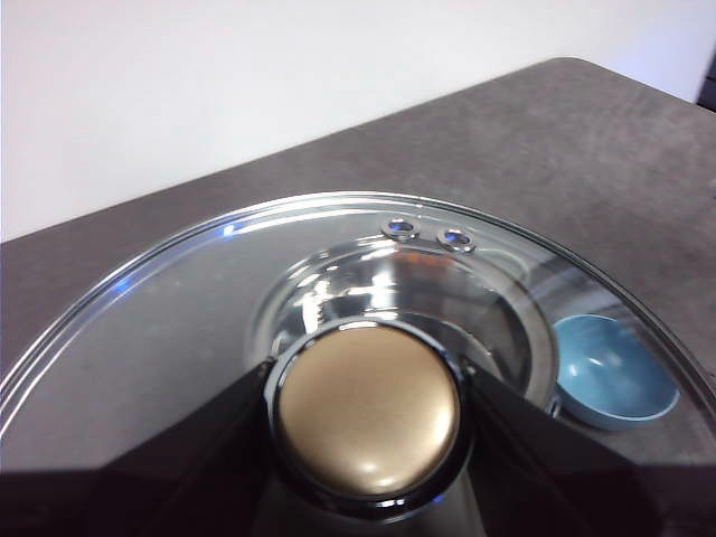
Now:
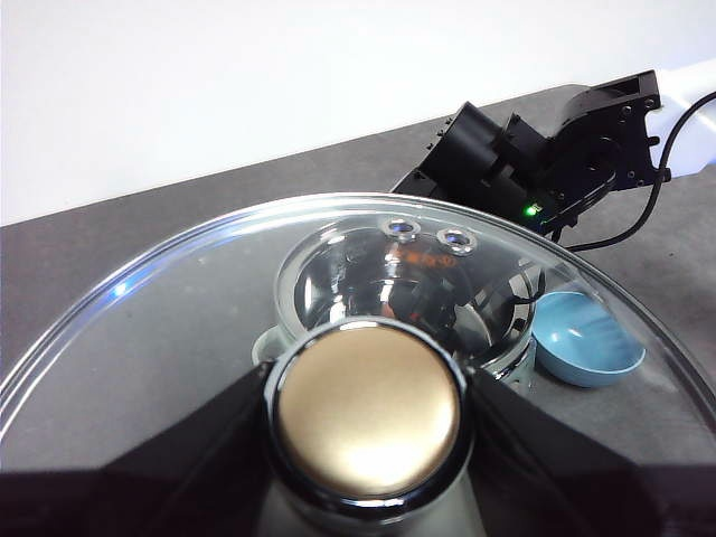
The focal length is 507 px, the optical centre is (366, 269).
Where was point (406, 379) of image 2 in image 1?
moved
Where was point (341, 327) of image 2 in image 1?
moved
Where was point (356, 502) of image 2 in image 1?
moved
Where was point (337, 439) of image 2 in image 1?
moved
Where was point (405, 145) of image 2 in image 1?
[387, 140]
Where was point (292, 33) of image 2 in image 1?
[252, 21]
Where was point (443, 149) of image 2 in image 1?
moved
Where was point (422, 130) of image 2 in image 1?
[403, 120]
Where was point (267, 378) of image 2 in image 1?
on the gripper
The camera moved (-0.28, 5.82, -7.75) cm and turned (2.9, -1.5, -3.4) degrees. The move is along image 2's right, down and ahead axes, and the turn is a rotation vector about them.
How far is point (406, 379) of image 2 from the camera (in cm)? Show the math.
In image 1: it moved, so can't triangulate
Estimated depth ≈ 10.5 cm
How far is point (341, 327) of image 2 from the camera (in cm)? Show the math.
In image 1: it moved, so can't triangulate
Estimated depth ≈ 11.4 cm
